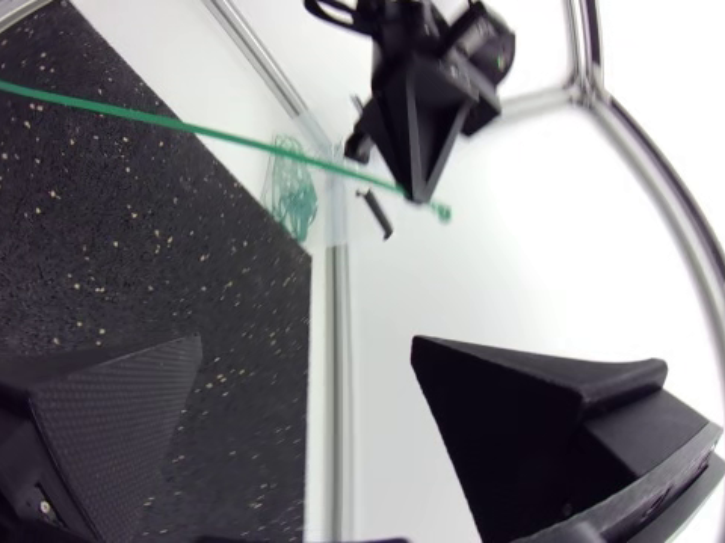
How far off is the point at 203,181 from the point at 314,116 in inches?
11.36

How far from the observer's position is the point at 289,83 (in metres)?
0.685

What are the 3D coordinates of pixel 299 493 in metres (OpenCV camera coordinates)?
(-0.076, 0.317, 0.407)

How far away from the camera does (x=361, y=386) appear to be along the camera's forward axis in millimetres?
615

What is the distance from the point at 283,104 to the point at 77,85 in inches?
21.66

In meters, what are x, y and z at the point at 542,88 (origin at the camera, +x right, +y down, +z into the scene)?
(0.505, -0.473, 0.733)

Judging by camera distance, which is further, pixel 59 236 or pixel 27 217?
pixel 59 236

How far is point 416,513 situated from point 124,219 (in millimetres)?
585

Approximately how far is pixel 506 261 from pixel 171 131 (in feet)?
1.958

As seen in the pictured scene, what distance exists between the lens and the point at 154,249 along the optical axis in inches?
11.52

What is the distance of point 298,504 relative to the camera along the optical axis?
395 millimetres

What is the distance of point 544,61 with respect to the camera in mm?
662

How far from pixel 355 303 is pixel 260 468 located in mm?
409

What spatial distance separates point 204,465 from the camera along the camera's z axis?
278 millimetres

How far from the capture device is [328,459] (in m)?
0.521

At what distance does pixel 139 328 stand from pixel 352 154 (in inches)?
9.36

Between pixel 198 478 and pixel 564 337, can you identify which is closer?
pixel 198 478

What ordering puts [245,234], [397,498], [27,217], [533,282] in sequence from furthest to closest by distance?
1. [533,282]
2. [397,498]
3. [245,234]
4. [27,217]

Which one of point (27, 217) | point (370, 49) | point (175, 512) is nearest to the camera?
point (27, 217)

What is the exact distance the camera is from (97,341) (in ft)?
0.690

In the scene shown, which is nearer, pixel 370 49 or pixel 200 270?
pixel 200 270

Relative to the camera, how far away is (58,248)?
18.9cm

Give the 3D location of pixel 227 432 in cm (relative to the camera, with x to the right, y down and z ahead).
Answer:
(-14.0, 17.8, 32.4)
